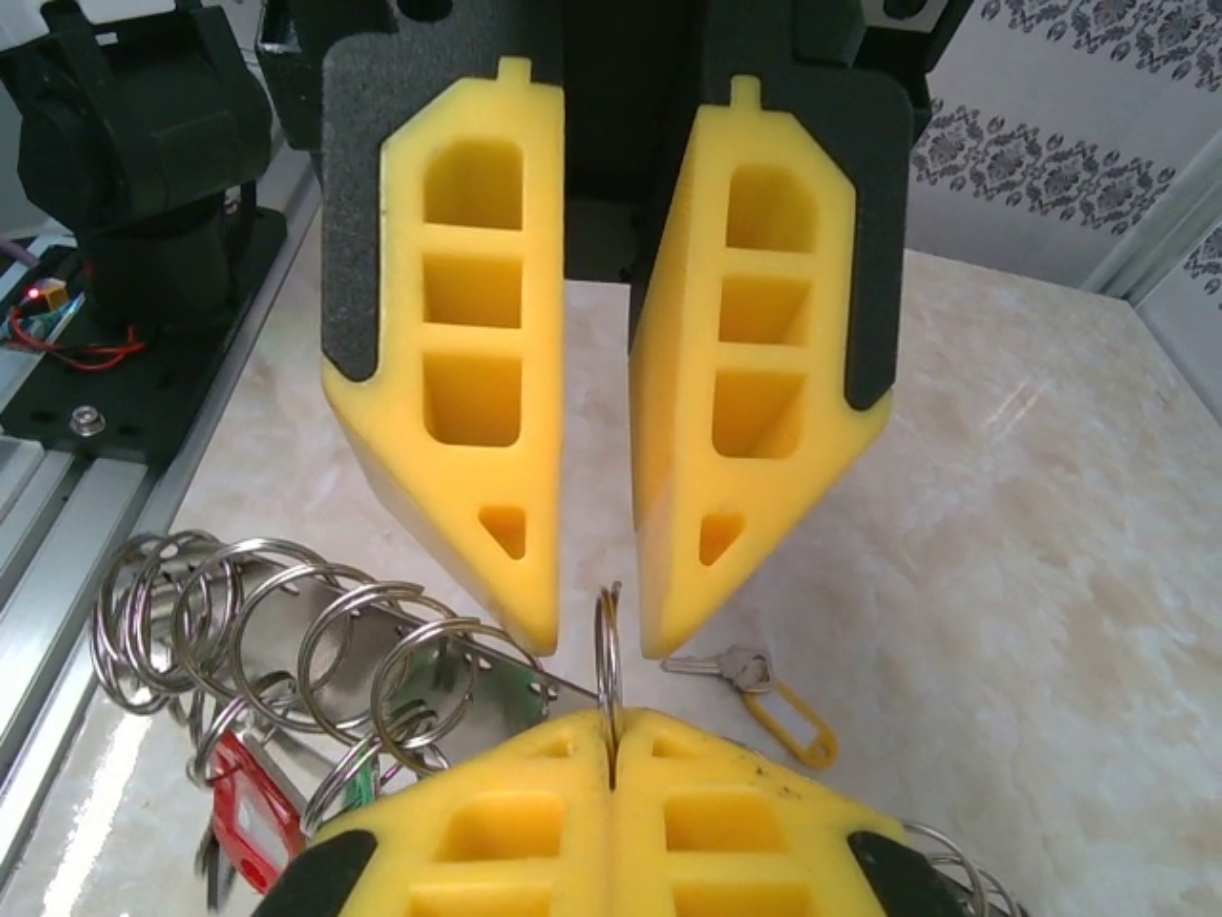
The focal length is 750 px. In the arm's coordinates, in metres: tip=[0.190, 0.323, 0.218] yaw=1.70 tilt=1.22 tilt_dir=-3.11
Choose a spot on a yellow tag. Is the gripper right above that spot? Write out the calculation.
Yellow tag: at (764, 688)
Where the gripper would land: below the picture
Gap right in the picture: about 0.123 m
Gap up in the picture: about 0.121 m
Picture right, in the arm's axes = (cos(yaw), sin(yaw)) = (cos(1.70), sin(1.70)) = (-0.129, 0.992)
Picture up, in the arm's axes = (-sin(yaw), cos(yaw)) = (-0.992, -0.129)
Move = gap right * picture right + gap up * picture up = 0.123 * (-0.129, 0.992) + 0.121 * (-0.992, -0.129) = (-0.136, 0.106) m
Goal = tip + move = (0.190, 0.323) + (-0.136, 0.106) = (0.054, 0.429) m
Length of the move = sqrt((-0.136)^2 + 0.106^2) = 0.172 m
Lined up (within 0.02 m)? 0.172 >= 0.02, so no
